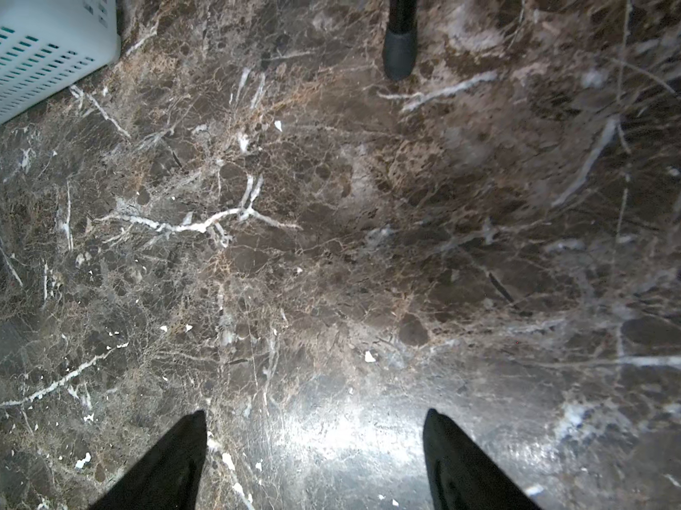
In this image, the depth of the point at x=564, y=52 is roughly 5.8 in.
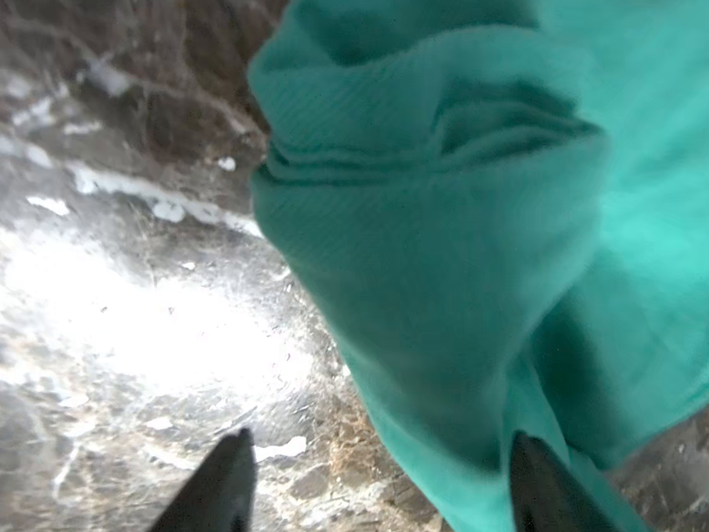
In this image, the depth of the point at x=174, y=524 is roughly 3.0 in.
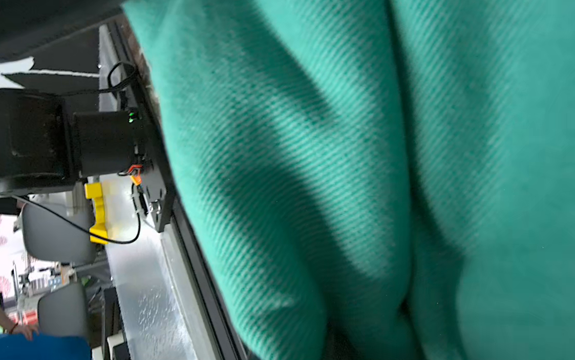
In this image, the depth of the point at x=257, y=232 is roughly 3.1 in.
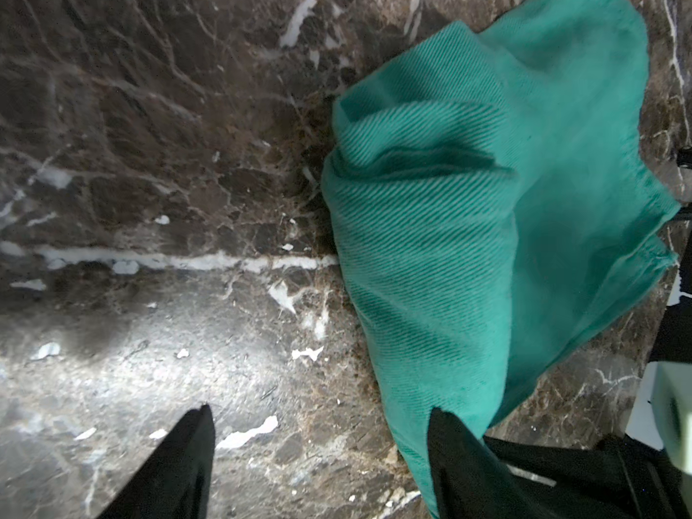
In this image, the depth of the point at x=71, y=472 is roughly 4.9 in.
